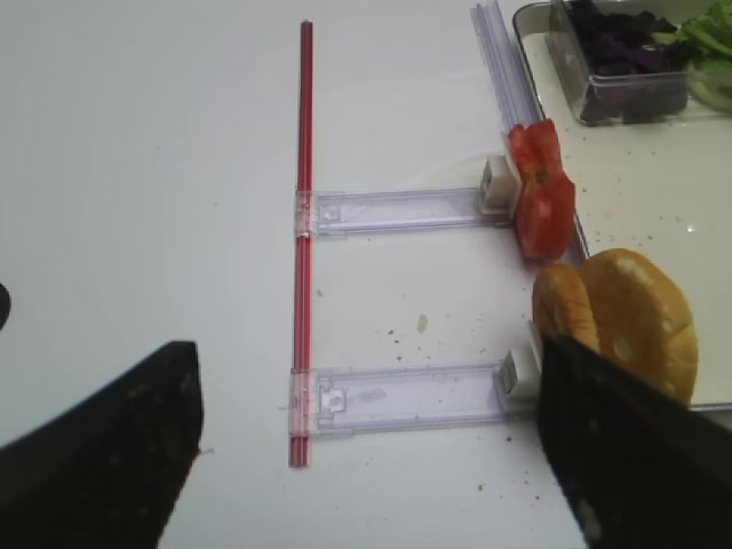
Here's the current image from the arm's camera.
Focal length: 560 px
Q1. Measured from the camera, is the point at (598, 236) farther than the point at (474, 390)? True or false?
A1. true

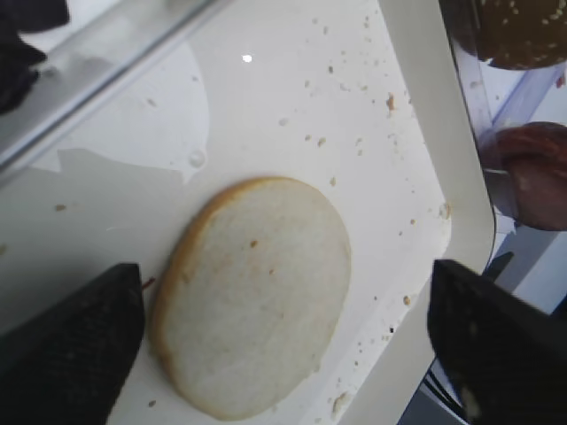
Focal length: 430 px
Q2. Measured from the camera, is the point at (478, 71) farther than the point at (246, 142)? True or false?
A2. true

